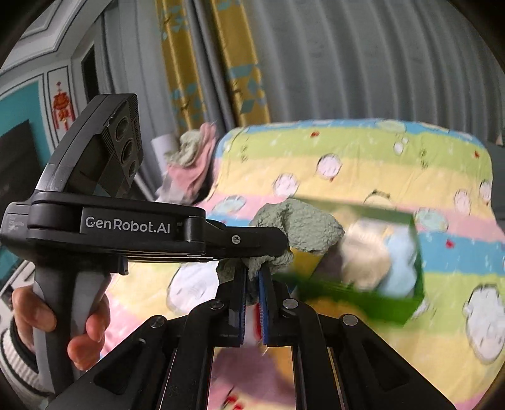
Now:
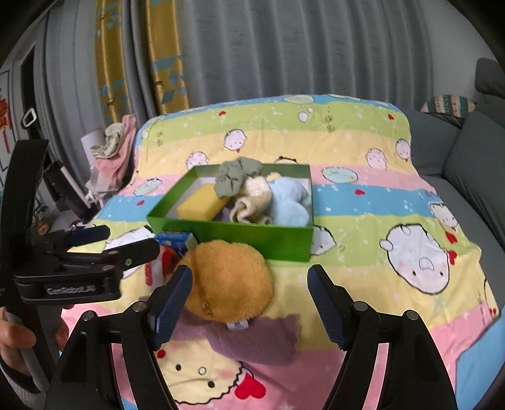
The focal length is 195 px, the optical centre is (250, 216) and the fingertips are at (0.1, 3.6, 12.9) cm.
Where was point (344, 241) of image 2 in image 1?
[436, 303]
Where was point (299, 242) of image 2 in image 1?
[405, 308]
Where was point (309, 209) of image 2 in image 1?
[414, 269]
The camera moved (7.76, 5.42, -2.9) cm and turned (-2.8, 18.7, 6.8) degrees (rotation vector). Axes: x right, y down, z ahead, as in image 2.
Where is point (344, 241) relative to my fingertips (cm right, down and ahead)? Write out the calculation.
Match in image 1: (436, 303)
Lens distortion: too large to triangulate
Depth by eye ≈ 29.5 cm
Right of the camera ≈ 15.5 cm
Down from the camera ≈ 4.2 cm
Offset = (right, down, depth) - fingertips = (15.5, 4.2, 29.5) - (0.1, 3.6, 12.9) = (15.4, 0.6, 16.6) cm
Would closing now pinch that exact spot? no
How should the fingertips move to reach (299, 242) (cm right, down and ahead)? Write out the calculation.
Match in image 1: (405, 308)
Lens distortion: too large to triangulate
Depth by eye ≈ 25.6 cm
Right of the camera ≈ 6.6 cm
Down from the camera ≈ 3.6 cm
Offset = (right, down, depth) - fingertips = (6.6, 3.6, 25.6) - (0.1, 3.6, 12.9) = (6.5, 0.0, 12.7) cm
Would closing now pinch that exact spot? no
